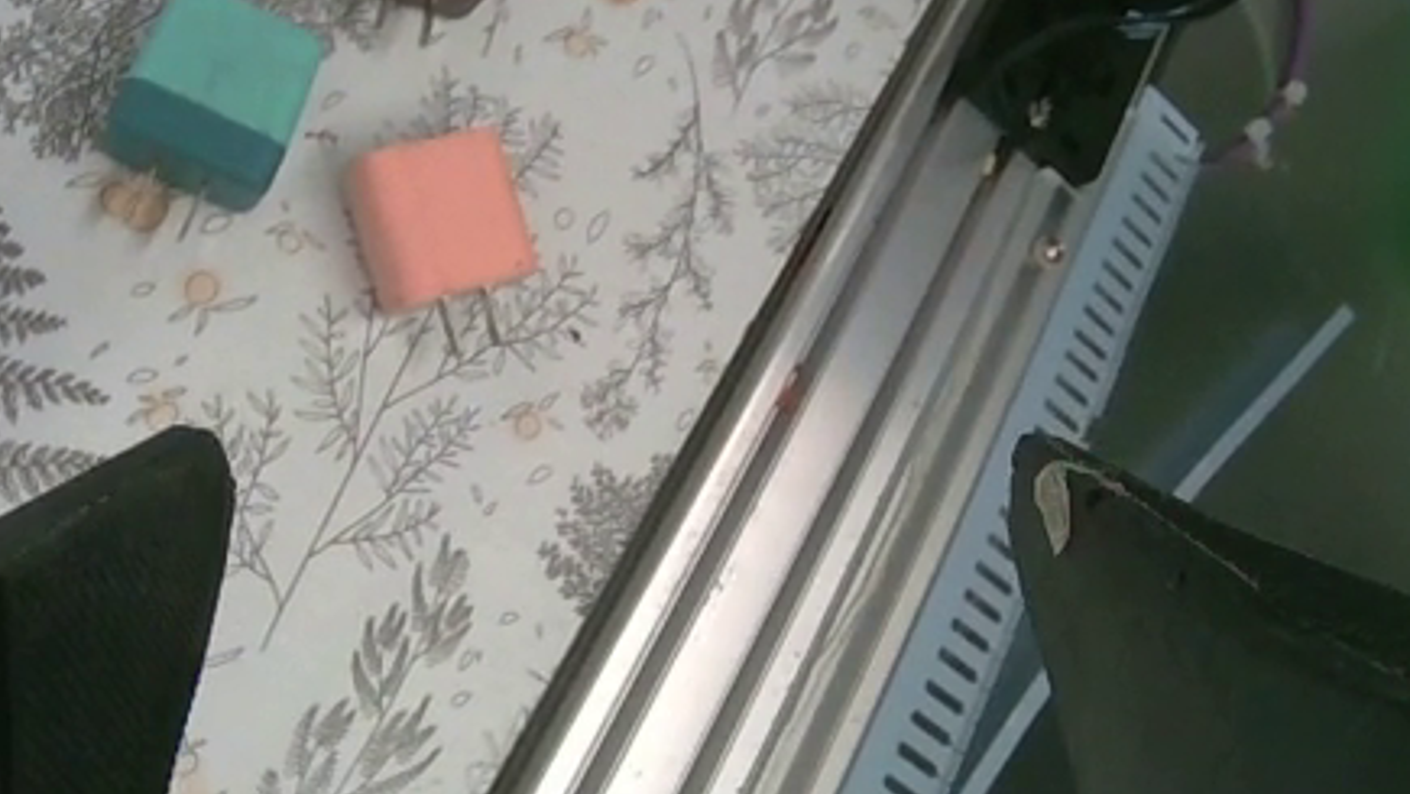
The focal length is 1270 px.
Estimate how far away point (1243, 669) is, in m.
0.091
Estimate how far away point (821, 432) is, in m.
0.407
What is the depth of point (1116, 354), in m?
0.472
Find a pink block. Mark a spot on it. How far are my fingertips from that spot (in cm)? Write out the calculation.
Where the fingertips would meet: at (614, 457), depth ≈ 14.9 cm
Pink block: at (442, 225), depth ≈ 33.0 cm
Forward = object depth − fingertip depth = 33.0 − 14.9 = 18.1 cm
Right of the fingertips ≈ -4.3 cm
Down from the fingertips ≈ -3.8 cm
Distance = √(forward² + right² + down²) = √(18.1² + (-4.3)² + (-3.8)²) = 19.0 cm
